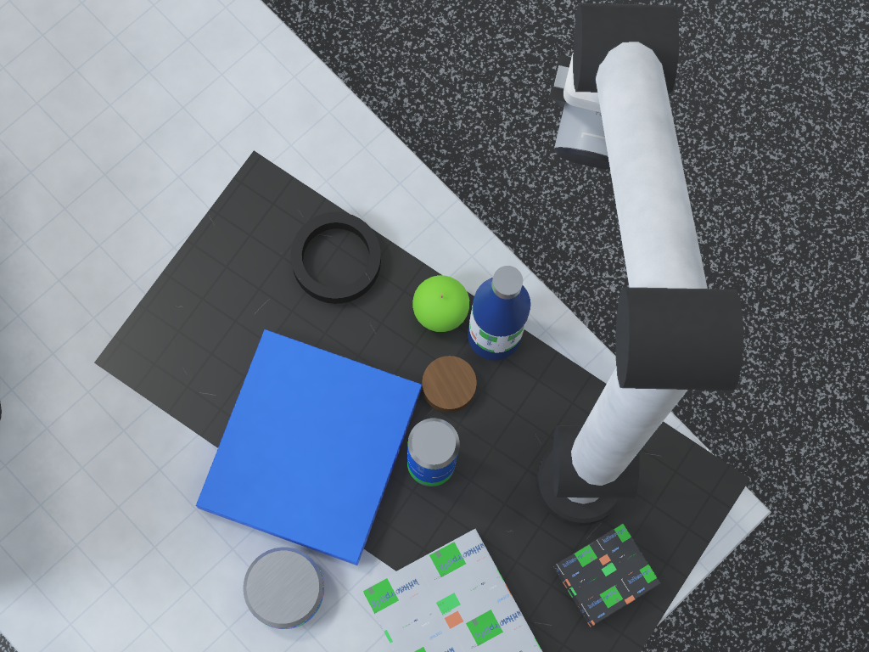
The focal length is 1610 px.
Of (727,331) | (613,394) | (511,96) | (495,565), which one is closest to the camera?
(727,331)

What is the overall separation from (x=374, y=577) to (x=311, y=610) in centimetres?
8.4

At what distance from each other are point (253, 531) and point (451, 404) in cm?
25.6

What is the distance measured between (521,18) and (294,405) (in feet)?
4.079

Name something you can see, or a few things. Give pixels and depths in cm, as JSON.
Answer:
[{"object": "box", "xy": [606, 575], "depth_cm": 172.6}, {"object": "can", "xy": [432, 452], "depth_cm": 164.8}]

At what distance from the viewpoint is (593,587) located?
172.2cm

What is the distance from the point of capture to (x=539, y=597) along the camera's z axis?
1749mm

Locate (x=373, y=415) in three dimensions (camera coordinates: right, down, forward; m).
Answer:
(-0.066, 0.098, 1.765)

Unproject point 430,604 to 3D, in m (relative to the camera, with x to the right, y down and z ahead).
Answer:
(-0.004, 0.297, 1.723)

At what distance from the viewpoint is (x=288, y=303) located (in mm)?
1820

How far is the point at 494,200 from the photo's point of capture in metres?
2.720

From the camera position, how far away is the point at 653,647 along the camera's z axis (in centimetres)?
255.1

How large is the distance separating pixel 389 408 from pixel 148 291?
0.307 metres

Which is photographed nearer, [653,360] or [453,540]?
[653,360]

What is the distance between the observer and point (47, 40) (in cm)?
189.0

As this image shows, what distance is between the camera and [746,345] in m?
2.670

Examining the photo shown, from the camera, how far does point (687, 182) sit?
273.5 cm

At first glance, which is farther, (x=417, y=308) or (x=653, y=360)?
(x=417, y=308)
